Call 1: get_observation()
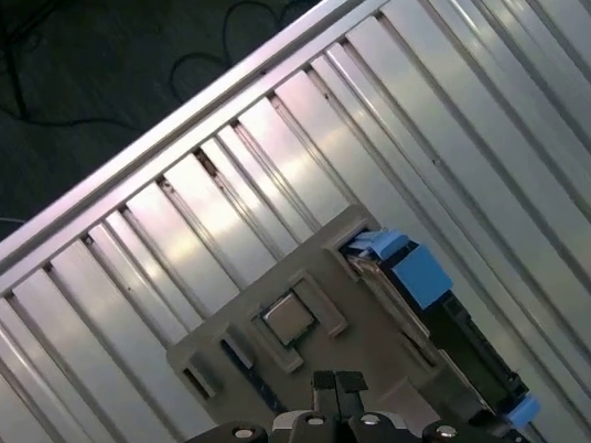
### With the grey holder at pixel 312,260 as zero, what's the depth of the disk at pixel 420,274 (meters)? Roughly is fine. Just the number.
-0.15

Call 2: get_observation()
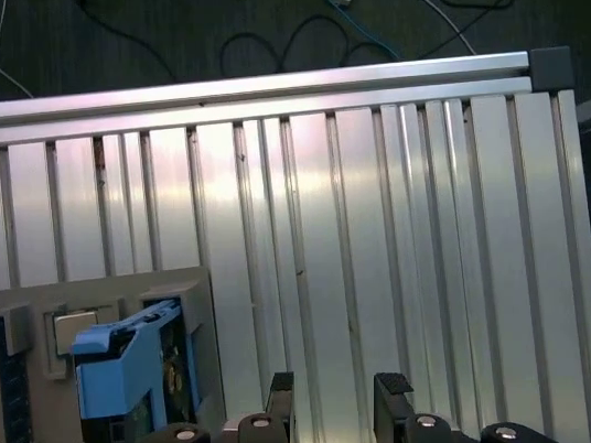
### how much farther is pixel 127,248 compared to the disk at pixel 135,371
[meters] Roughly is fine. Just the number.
0.15

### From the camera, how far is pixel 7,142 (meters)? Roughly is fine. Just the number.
0.38

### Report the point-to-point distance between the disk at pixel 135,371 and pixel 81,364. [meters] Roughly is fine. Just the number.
0.03

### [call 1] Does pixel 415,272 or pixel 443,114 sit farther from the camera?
pixel 443,114

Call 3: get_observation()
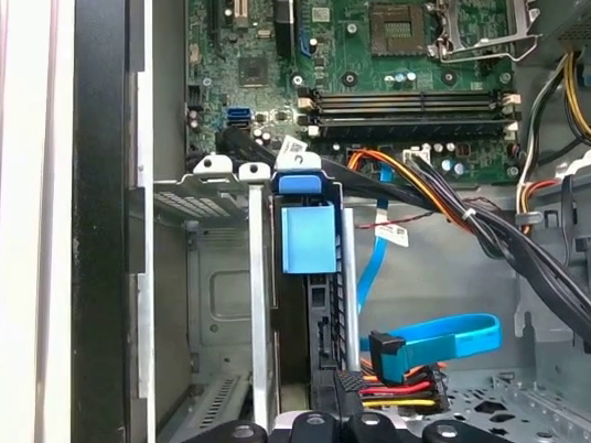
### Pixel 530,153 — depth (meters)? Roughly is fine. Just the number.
0.31

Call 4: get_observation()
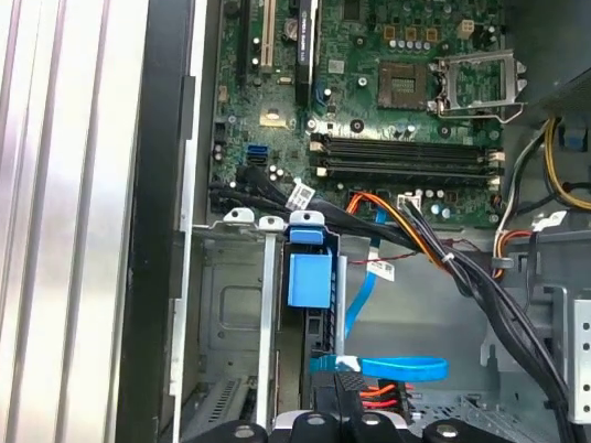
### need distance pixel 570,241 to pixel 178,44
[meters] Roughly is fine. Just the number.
0.26

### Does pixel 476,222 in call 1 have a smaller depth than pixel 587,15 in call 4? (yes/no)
No.

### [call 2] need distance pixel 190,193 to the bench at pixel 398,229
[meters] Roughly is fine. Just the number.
0.18

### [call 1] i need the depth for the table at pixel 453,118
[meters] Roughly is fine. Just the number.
0.38

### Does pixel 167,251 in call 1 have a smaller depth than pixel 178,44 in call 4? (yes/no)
No.

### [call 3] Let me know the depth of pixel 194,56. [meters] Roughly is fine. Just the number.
0.32

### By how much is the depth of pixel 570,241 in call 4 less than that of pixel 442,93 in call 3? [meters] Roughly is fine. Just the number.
0.05

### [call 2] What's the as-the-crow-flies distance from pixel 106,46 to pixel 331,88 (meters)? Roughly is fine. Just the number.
1.10

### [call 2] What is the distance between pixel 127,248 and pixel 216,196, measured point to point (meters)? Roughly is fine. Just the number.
0.09

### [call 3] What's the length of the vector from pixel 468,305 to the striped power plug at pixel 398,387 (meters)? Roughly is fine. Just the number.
0.18

